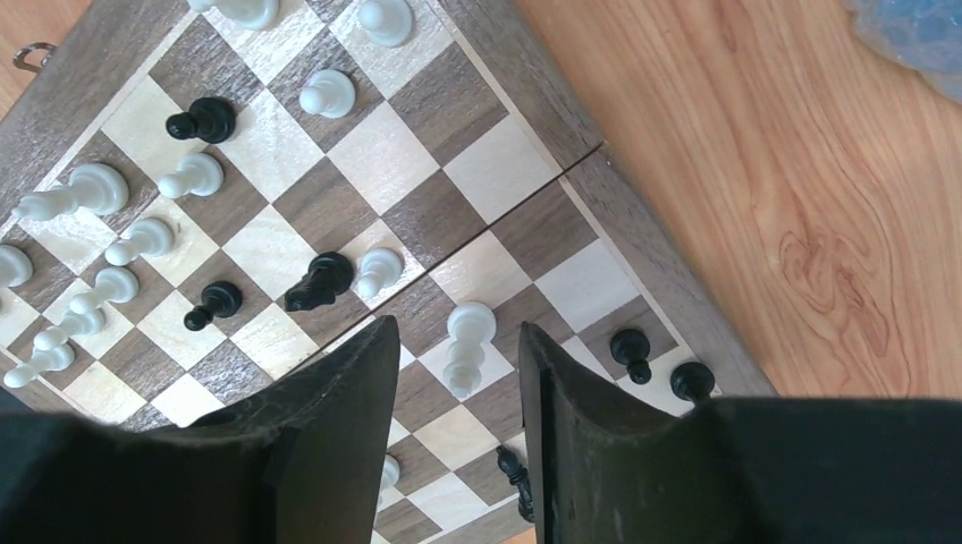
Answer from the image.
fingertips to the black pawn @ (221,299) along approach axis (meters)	0.03
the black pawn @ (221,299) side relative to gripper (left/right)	left
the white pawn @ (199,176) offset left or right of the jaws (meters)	left by 0.09
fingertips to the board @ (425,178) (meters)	0.06
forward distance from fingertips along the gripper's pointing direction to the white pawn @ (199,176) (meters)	0.06
